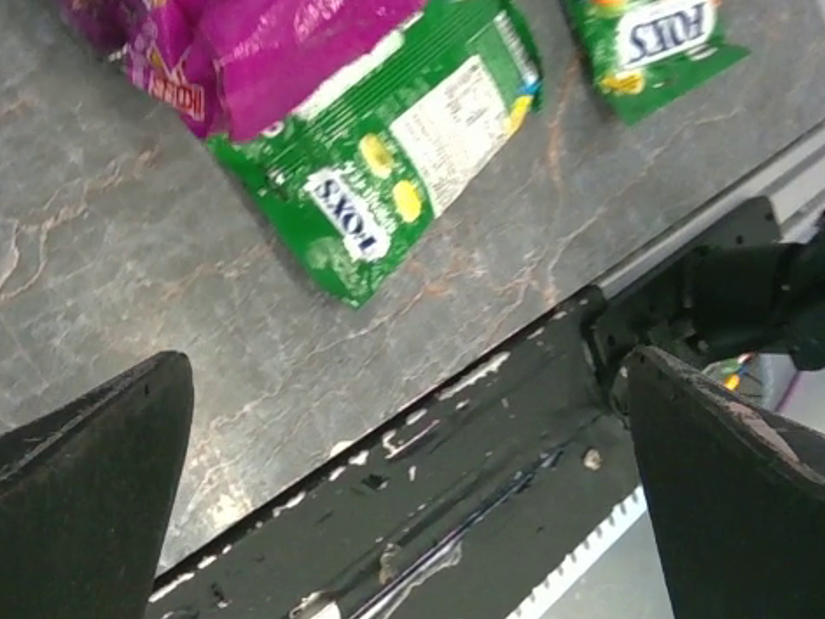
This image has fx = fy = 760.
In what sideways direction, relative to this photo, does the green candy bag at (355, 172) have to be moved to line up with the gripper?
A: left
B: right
B: right
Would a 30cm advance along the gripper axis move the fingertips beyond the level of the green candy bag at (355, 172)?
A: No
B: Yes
B: Yes
